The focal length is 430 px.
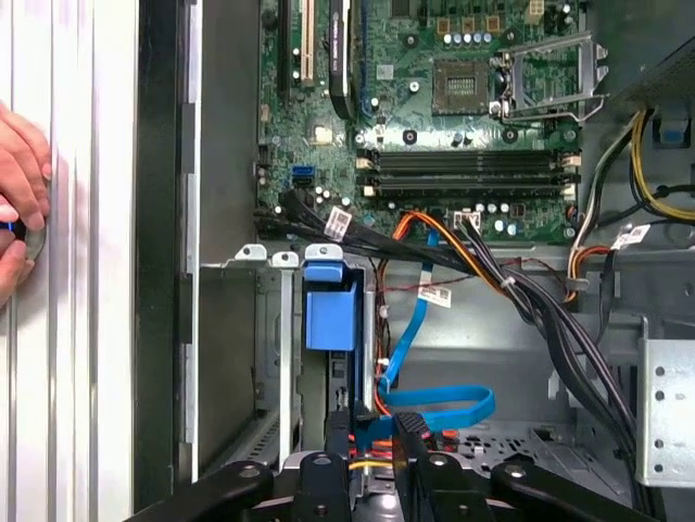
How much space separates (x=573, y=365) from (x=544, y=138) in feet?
0.595

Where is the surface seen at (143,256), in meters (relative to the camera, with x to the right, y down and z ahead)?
(-0.089, -0.005, 0.189)

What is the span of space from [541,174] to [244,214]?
0.718 ft

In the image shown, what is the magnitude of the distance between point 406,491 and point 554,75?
31.8 cm

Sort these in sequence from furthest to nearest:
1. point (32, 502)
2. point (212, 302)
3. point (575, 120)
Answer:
1. point (32, 502)
2. point (575, 120)
3. point (212, 302)

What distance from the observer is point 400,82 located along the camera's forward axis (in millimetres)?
335

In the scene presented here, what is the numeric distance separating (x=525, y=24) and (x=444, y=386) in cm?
28.8

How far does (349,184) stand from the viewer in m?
0.337

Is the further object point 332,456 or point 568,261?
point 568,261

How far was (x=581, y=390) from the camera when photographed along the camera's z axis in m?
0.217

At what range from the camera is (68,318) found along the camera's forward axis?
0.385 m

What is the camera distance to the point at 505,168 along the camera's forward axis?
1.042ft

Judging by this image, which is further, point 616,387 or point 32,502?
point 32,502

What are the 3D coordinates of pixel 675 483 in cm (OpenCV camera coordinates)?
(13.7, 8.9, 17.6)

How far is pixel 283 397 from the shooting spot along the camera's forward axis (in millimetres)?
201

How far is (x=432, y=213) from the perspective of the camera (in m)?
0.307

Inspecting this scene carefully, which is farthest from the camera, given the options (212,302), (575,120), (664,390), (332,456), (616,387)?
(575,120)

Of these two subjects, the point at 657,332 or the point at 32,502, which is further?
the point at 32,502

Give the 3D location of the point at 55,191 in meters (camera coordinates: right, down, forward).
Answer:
(-0.263, -0.068, 0.386)

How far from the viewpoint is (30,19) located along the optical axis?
1.283 feet

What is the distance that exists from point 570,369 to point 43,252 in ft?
1.413

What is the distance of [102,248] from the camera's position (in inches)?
15.03
